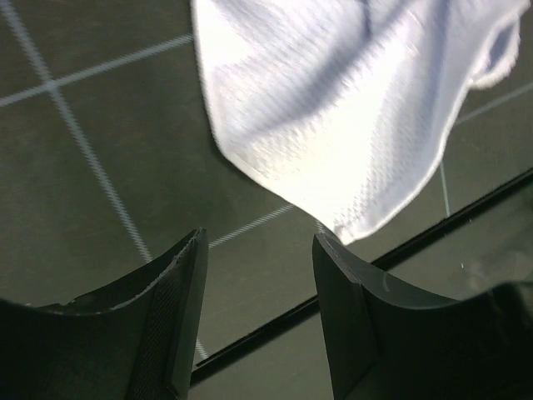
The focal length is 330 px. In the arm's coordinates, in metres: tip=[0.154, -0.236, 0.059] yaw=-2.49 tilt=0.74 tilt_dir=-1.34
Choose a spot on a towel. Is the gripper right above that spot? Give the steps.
Towel: pixel (334, 97)
Spot straight below the gripper: (230, 215)
Offset right in the image: about 0.066 m
Offset up in the image: about 0.069 m
Image right, in the arm's axes = (cos(yaw), sin(yaw)) = (cos(-2.49), sin(-2.49)) = (-0.795, -0.606)
Image up, in the arm's axes = (-sin(yaw), cos(yaw)) = (0.606, -0.795)
Move = offset right * image right + offset up * image up = 0.066 * (-0.795, -0.606) + 0.069 * (0.606, -0.795) = (-0.011, -0.095) m
New position = tip + move = (0.154, -0.236) + (-0.011, -0.095) = (0.143, -0.331) m
Distance to move = sqrt((-0.011)^2 + (-0.095)^2) = 0.096 m
Lined up (within 0.02 m)? 0.096 >= 0.02, so no
